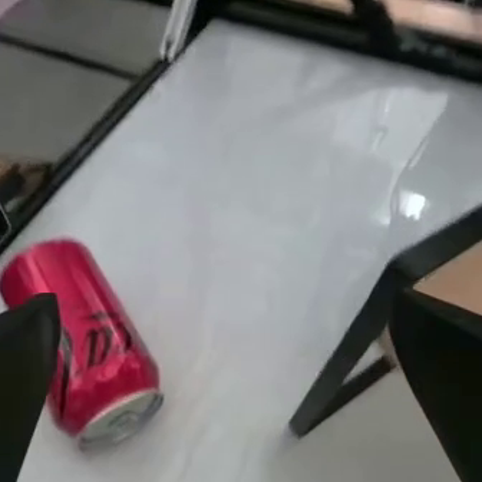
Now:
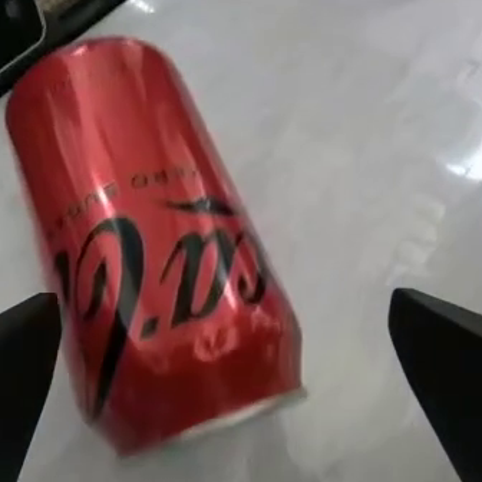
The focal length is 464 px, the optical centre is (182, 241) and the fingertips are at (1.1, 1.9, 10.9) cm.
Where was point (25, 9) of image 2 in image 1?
out of view
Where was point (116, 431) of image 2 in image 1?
[70, 425]
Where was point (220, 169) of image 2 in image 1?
[108, 295]
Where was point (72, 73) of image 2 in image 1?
[31, 263]
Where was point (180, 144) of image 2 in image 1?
[88, 286]
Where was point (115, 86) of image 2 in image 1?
[53, 264]
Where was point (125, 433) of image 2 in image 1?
[73, 424]
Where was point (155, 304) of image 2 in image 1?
[79, 360]
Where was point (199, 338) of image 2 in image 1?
[99, 372]
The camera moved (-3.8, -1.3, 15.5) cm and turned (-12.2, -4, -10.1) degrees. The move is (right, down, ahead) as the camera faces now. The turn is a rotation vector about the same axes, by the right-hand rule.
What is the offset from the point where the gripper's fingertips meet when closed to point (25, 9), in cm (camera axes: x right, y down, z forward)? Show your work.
In image 1: out of view, so can't triangulate
Depth by eye ≈ 20.7 cm
Right of the camera ≈ -7.1 cm
Down from the camera ≈ -10.5 cm
Offset = (right, down, depth) - fingertips = (-7.1, -10.5, 20.7) - (1.1, 1.9, 10.9) = (-8.2, -12.4, 9.8) cm
Between the fingers? no
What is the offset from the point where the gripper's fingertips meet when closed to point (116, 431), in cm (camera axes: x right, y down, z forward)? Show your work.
In image 1: (70, 425)
Lens distortion: small
With the camera's turn undone = (70, 425) rotated by (12.2, 4, 10.1) degrees = (89, 299)
Disparity in y = 299 - 431 = -132 px
Pixels from centre = 299 - 241 = 58 px
Depth = (focal length × move down - pixels from centre × move ahead) / disparity = (464 × (-1.3) - 58 × 15.5) / (-132) = (-603.2 - 899) / (-132) = -1502.2 / (-132) = 11.4 cm
Right of the camera = (x - centre x) × depth / focal length = (116 - 182) × 11.4 / 464 = -1.6 cm
Down from the camera = (y - centre y) × depth / focal length = (431 - 241) × 11.4 / 464 = 4.7 cm
Offset = (right, down, depth) - fingertips = (-1.6, 4.7, 11.4) - (1.1, 1.9, 10.9) = (-2.7, 2.8, 0.5) cm
Between the fingers? no
